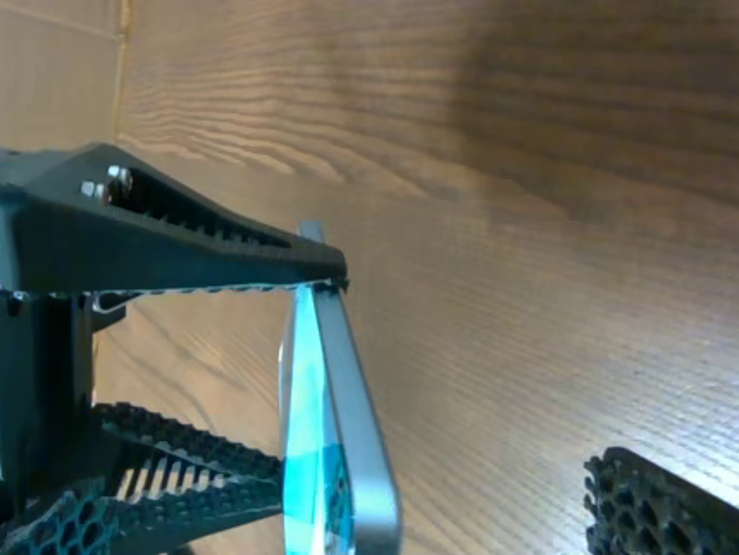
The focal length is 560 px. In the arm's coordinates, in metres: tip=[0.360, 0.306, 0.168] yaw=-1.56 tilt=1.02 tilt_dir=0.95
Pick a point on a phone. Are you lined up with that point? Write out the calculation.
Phone: pixel (341, 511)
Spot straight below the gripper: (328, 512)
Offset right in the image ≈ 0.010 m
Offset up in the image ≈ 0.003 m
Image right, in the arm's axes = (cos(yaw), sin(yaw)) = (cos(-1.56), sin(-1.56)) = (0.011, -1.000)
Image up, in the arm's axes = (-sin(yaw), cos(yaw)) = (1.000, 0.011)
Move = offset right × image right + offset up × image up = 0.010 × (0.011, -1.000) + 0.003 × (1.000, 0.011) = (0.003, -0.010) m
New position = tip + move = (0.360, 0.306) + (0.003, -0.010) = (0.363, 0.296) m
Distance to move = √(0.003² + (-0.010)²) = 0.010 m
Lined up (within 0.02 m)? 0.010 < 0.02, so yes
